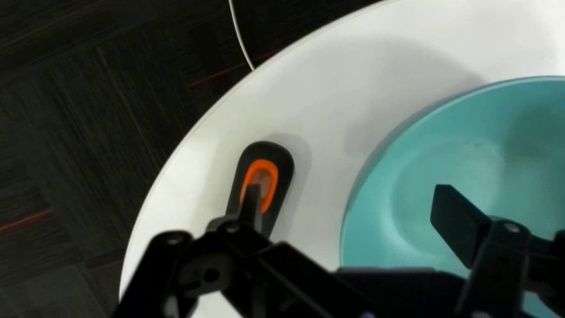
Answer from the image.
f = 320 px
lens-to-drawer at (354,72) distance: not in frame
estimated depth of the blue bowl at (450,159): 229 mm
